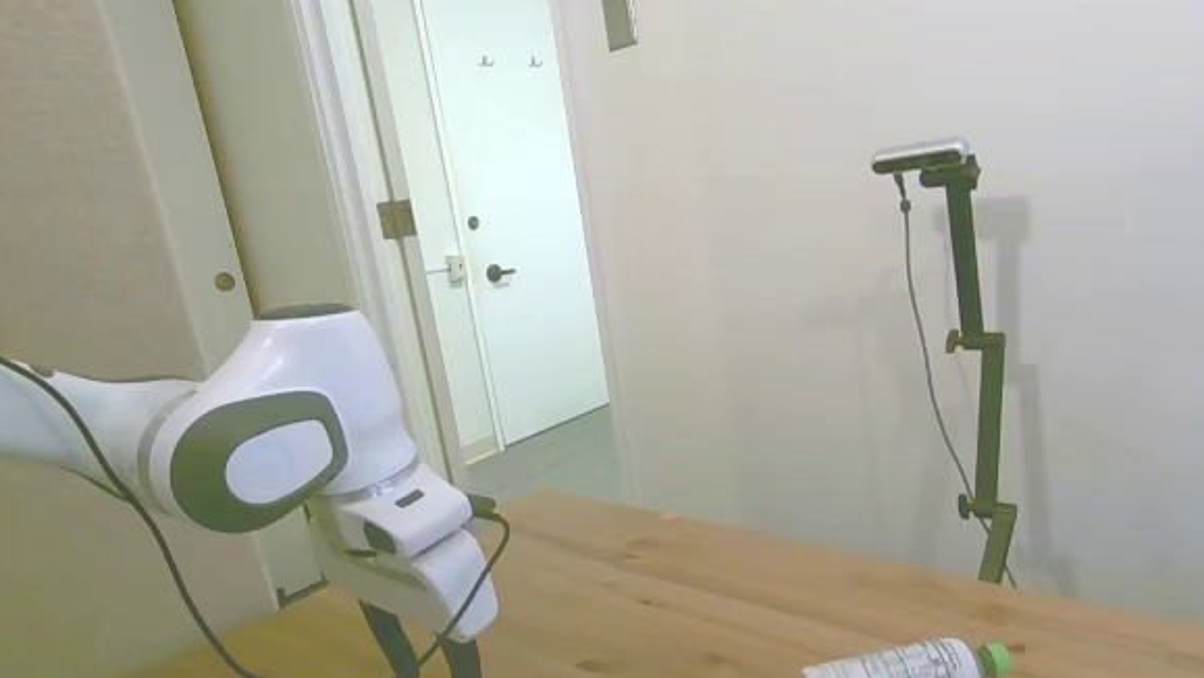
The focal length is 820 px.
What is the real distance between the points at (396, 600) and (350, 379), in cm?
18.7
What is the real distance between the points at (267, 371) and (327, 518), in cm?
12.6
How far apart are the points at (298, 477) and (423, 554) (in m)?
0.10
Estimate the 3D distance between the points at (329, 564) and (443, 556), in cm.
17.2
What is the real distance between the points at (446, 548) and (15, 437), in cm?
27.6
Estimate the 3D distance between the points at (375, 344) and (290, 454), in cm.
10.7
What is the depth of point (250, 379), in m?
0.54
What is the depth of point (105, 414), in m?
0.56
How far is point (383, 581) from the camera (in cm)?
64.9
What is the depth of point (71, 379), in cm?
54.7
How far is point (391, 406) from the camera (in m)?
0.61
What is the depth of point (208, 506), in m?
0.51
